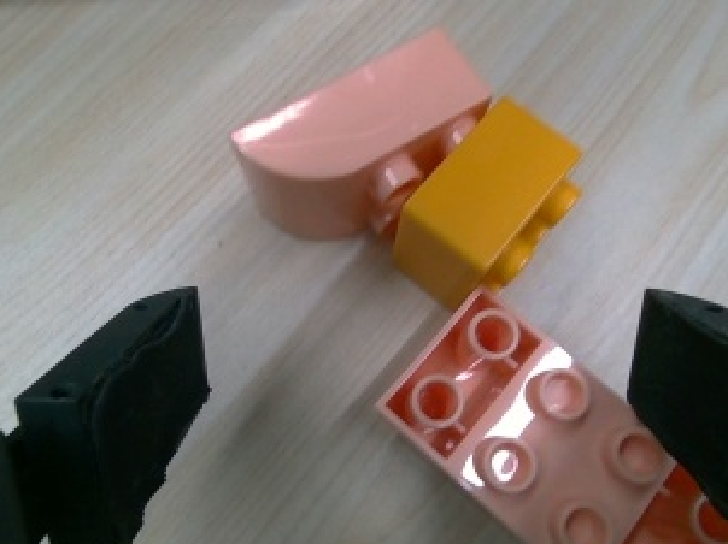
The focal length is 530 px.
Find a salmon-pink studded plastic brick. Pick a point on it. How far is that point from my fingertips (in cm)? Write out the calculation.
Where the fingertips would meet: at (415, 324), depth ≈ 11.4 cm
Salmon-pink studded plastic brick: at (529, 432), depth ≈ 9.6 cm
Ahead = object depth - fingertip depth = 9.6 - 11.4 = -1.8 cm
Right of the fingertips ≈ 1.9 cm
Down from the fingertips ≈ 1.9 cm
Distance = √(ahead² + right² + down²) = √((-1.8)² + 1.9² + 1.9²) = 3.2 cm
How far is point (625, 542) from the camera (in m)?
0.090
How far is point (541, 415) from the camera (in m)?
0.096
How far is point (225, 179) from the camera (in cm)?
12.9
